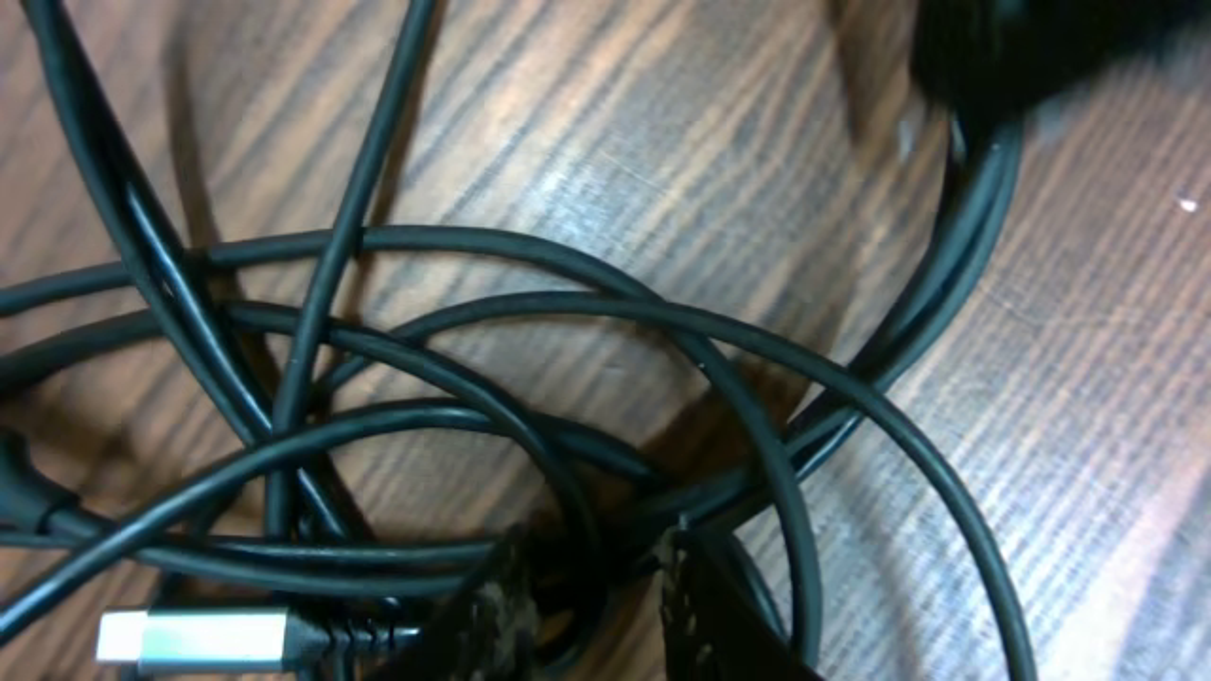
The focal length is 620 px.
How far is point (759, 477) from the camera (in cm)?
9.7
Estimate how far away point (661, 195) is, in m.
0.104
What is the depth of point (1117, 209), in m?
0.101
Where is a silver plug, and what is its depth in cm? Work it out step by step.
Location: (178, 640)
Endpoints: (98, 643), (286, 639)
Size in pixels = sqrt((286 - 98)^2 + (643 - 639)^2) = 188 px
Physical size: about 3.0 cm
Depth = focal length * physical size / size in pixels = 620 * 3.0 / 188 = 9.9 cm
